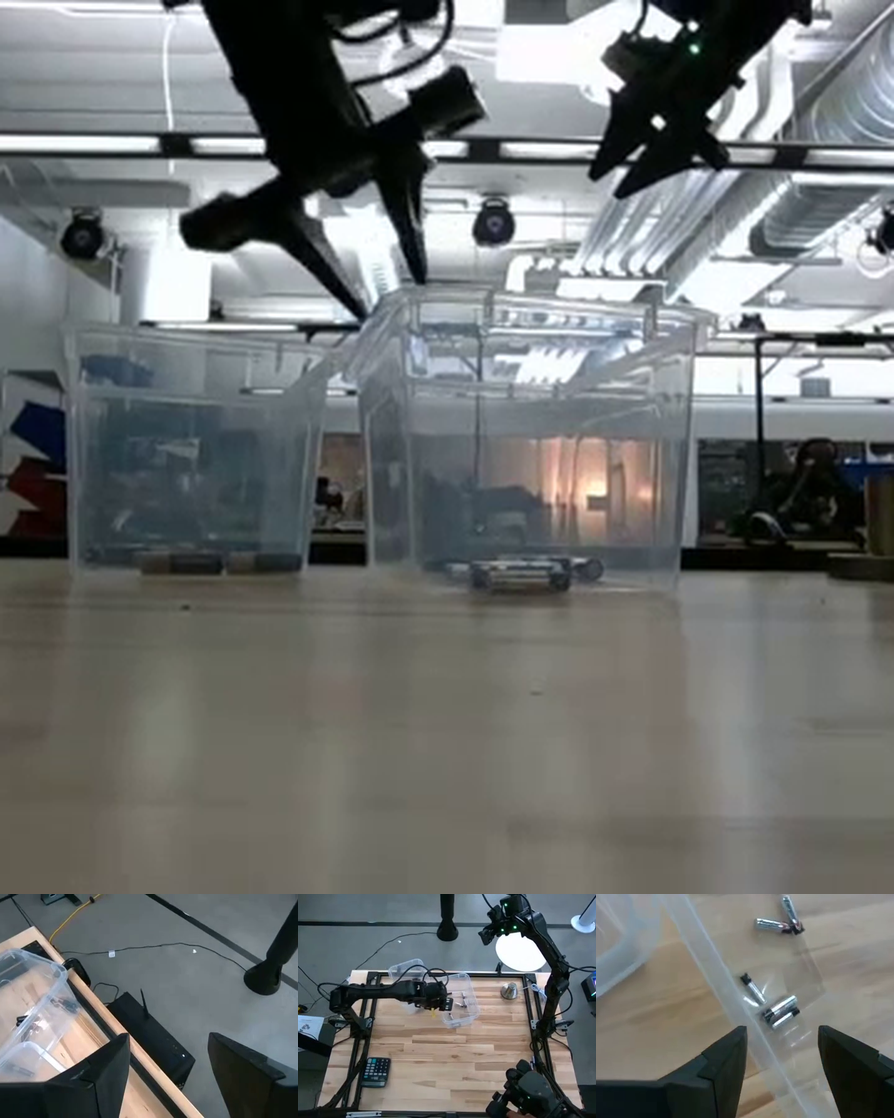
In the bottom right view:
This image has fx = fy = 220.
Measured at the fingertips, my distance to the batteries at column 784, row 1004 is 18.3 cm.
